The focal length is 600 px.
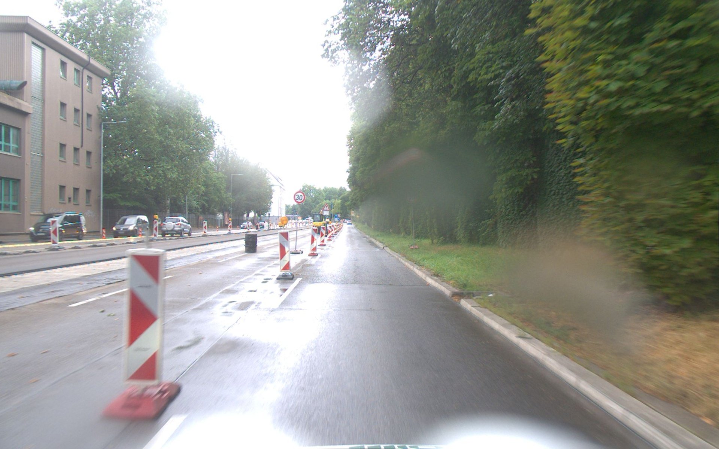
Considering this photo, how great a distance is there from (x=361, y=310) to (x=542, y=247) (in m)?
12.4

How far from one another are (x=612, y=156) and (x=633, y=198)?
2.04ft

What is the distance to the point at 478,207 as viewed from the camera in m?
28.3

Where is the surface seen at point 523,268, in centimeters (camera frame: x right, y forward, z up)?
(415, 1591, -120)

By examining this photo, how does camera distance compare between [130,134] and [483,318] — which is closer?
[483,318]

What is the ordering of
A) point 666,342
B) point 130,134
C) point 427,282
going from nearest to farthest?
1. point 666,342
2. point 427,282
3. point 130,134

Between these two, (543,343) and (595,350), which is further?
(543,343)

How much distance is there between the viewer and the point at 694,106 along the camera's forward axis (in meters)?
6.74

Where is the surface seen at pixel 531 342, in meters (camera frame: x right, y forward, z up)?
(2.03, 7.39, -1.42)

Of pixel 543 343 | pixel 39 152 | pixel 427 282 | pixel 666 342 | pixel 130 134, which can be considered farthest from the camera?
pixel 130 134

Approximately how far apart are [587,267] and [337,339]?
945 centimetres

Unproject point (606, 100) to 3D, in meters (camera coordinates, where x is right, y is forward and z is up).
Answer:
(2.79, 6.99, 1.33)

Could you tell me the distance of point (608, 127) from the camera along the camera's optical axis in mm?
7631

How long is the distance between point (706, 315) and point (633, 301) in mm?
1248

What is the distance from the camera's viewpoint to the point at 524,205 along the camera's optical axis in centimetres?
2349

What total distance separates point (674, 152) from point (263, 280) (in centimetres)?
1121

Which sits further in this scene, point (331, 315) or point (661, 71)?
point (331, 315)

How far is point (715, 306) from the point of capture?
7322 mm

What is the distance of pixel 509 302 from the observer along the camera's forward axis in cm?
1029

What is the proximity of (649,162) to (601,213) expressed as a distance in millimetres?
817

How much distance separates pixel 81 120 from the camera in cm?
5919

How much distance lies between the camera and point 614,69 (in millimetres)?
7145

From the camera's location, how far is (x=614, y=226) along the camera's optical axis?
726 centimetres
